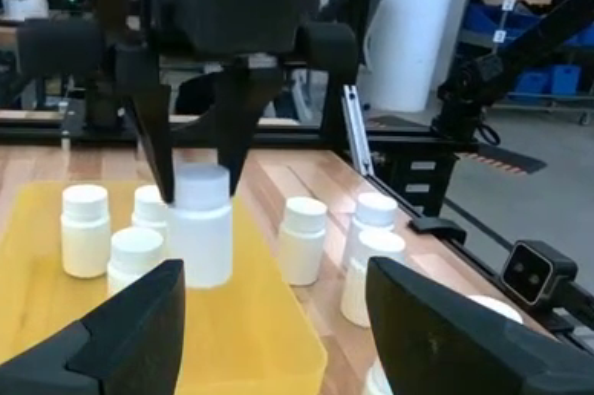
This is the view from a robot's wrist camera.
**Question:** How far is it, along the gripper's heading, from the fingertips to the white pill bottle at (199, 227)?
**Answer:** 169 mm forward.

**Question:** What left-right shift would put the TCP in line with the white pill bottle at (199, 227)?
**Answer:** About 32 mm left.

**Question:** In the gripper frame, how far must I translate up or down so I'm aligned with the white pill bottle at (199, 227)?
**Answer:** It's 61 mm down in the gripper's frame.

